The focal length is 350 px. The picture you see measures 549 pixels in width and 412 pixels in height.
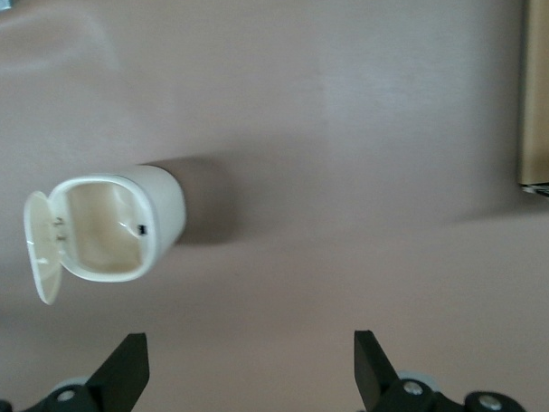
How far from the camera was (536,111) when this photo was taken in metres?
0.438

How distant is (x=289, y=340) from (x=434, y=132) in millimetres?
389

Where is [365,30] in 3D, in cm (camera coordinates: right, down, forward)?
(12.0, -23.1, 45.6)

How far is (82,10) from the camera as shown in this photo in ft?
1.592

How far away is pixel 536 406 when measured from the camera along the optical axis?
1.830 ft

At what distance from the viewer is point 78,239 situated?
430mm

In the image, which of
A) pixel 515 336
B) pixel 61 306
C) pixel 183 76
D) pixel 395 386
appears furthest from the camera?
pixel 61 306

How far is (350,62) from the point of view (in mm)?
467

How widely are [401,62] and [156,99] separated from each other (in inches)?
13.55

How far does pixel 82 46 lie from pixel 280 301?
481 mm

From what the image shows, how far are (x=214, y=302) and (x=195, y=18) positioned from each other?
0.426 meters

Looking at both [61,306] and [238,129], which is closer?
[238,129]

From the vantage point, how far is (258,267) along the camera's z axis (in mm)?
550

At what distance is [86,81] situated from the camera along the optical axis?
1.666 feet

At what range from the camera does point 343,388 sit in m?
0.586

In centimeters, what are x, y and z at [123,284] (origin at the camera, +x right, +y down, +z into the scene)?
(-25.3, 13.2, 58.1)

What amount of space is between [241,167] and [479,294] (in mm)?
409

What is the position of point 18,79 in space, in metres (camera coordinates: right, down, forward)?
(-0.381, -0.189, 0.517)

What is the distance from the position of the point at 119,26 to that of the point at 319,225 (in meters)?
0.401

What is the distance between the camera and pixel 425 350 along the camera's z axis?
554 mm

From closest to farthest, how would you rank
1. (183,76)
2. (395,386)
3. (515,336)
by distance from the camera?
1. (395,386)
2. (183,76)
3. (515,336)

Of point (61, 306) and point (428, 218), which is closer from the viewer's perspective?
point (428, 218)
